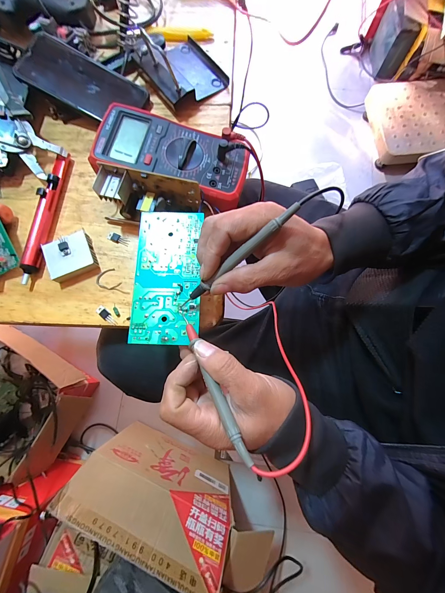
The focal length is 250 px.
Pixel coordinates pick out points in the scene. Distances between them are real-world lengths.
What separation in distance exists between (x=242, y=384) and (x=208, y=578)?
1.449 feet

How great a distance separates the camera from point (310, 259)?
23.5 cm

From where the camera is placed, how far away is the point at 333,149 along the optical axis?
1008mm

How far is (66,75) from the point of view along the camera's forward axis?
0.34 meters

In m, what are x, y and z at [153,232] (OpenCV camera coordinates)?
(-0.077, -0.071, 0.282)

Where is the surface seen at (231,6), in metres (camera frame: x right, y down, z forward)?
(0.014, -0.469, 0.409)

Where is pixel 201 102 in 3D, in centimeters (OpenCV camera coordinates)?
(-3.1, -28.4, 37.0)

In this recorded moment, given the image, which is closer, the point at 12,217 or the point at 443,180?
the point at 443,180

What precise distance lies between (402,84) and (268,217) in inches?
46.72

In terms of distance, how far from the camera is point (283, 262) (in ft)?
0.73

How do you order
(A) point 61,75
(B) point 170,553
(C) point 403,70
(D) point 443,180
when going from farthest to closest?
(C) point 403,70, (B) point 170,553, (A) point 61,75, (D) point 443,180

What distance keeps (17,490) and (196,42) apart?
3.142ft

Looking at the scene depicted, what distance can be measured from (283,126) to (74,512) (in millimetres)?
1314

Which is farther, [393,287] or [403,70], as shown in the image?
[403,70]

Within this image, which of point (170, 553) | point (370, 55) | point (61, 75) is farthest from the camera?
point (370, 55)

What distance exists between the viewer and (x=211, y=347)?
0.23 m

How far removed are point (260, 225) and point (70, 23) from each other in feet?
1.45

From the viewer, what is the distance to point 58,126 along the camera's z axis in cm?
36.3

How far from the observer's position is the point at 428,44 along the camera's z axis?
2.897 ft

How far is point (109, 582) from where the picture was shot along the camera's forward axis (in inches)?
15.58

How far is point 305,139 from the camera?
100.7 cm

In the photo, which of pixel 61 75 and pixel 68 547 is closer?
pixel 61 75

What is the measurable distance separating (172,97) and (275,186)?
0.28 m
